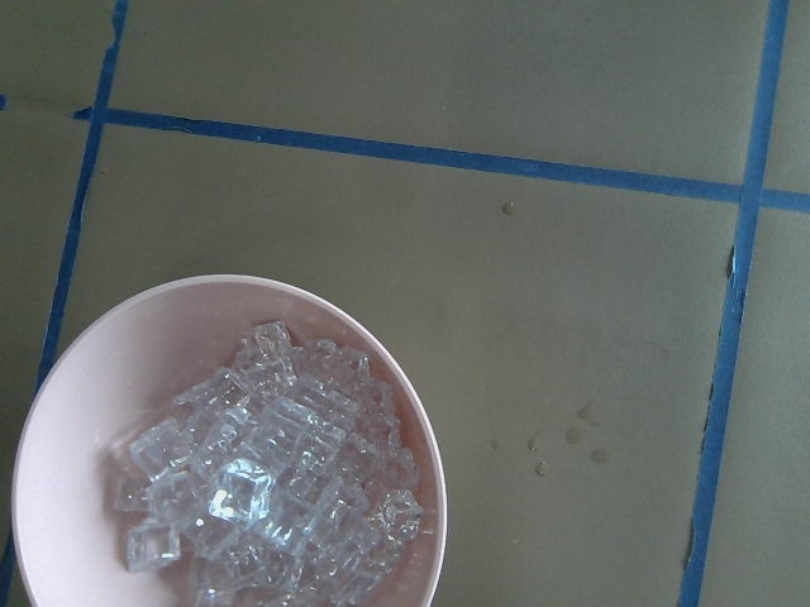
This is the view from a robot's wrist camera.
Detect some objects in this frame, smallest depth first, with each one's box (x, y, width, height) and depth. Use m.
clear plastic cube: [209, 458, 66, 68], 0.291 m
clear plastic cube: [253, 488, 60, 63], 0.296 m
clear plastic cube: [372, 489, 52, 52], 0.296 m
clear plastic cube: [249, 408, 55, 46], 0.298 m
pink bowl: [13, 276, 434, 331], 0.302 m
clear plastic cube: [380, 448, 39, 41], 0.306 m
clear plastic cube: [335, 434, 45, 45], 0.308 m
clear plastic cube: [180, 511, 59, 47], 0.310 m
clear plastic cube: [129, 417, 63, 62], 0.312 m
clear plastic cube: [147, 470, 50, 54], 0.313 m
clear plastic cube: [127, 520, 54, 52], 0.315 m
clear plastic cube: [189, 556, 48, 46], 0.316 m
clear plastic cube: [114, 477, 37, 35], 0.317 m
clear plastic cube: [235, 321, 57, 46], 0.317 m
clear plastic cube: [181, 407, 40, 41], 0.318 m

